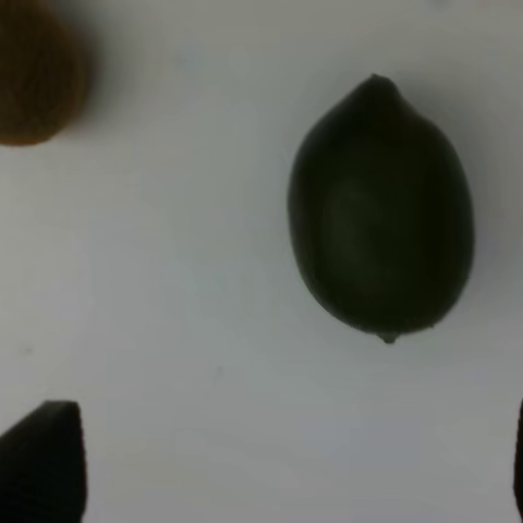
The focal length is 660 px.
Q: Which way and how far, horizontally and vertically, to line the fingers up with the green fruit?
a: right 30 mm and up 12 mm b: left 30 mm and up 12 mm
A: a
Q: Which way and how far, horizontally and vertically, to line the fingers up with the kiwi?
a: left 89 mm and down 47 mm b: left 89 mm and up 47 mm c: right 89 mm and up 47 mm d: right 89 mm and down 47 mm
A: b
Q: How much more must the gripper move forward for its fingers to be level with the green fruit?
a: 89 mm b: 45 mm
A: a
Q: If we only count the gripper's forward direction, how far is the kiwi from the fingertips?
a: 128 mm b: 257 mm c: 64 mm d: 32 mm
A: a
